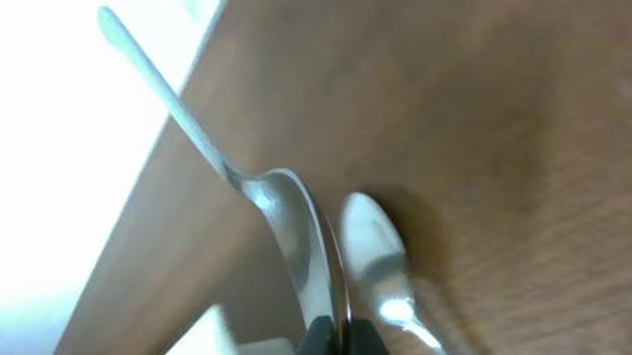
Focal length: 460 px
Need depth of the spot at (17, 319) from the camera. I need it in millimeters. 710 millimeters, roughly.
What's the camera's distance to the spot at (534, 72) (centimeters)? About 14.8 centimeters from the camera.
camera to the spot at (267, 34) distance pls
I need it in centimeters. Close to 26.0 centimeters.
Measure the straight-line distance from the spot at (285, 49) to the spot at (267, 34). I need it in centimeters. Roughly 2.0 centimeters.
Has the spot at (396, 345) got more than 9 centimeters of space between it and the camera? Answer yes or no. Yes.
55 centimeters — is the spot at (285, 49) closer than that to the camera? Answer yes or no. Yes.
